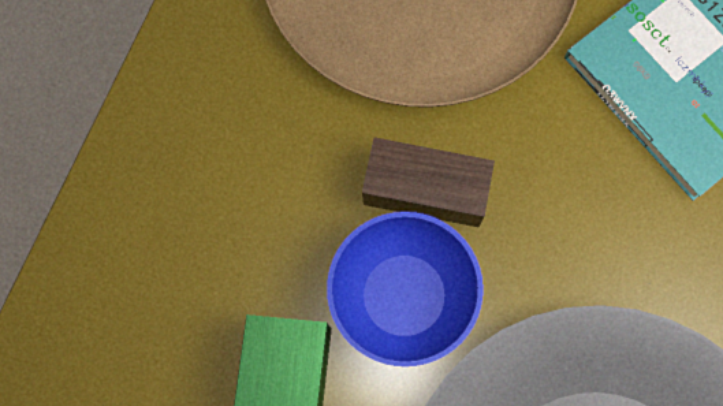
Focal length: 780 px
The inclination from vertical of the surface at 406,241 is 41°.
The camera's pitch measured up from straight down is 14°.
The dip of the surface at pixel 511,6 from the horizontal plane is 0°.
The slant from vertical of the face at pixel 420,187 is 90°.
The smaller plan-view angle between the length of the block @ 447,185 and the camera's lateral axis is 12°.
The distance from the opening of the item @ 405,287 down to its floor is 1.3 inches.
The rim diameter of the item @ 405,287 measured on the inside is 3.4 inches.
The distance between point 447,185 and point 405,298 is 3.1 inches.
